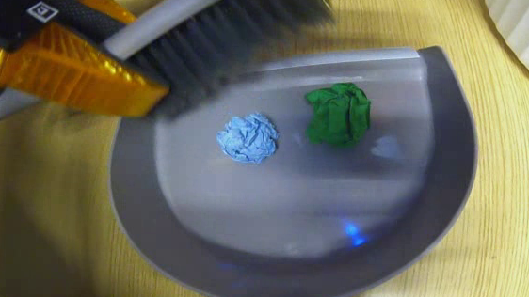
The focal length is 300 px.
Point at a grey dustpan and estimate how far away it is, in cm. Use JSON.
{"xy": [309, 226], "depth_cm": 15.9}
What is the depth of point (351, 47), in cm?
17.8
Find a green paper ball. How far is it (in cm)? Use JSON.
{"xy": [339, 114], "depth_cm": 16.2}
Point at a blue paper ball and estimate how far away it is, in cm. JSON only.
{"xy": [248, 138], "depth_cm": 17.7}
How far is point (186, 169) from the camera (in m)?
0.185
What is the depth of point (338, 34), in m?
0.183
